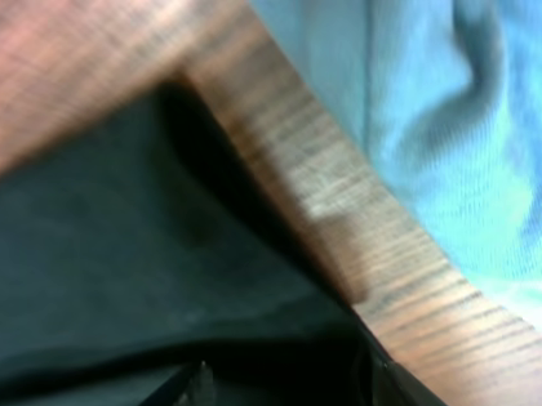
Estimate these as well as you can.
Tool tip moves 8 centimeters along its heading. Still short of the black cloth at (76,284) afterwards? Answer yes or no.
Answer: no
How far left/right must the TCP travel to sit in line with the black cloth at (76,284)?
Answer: 7.8 centimeters left
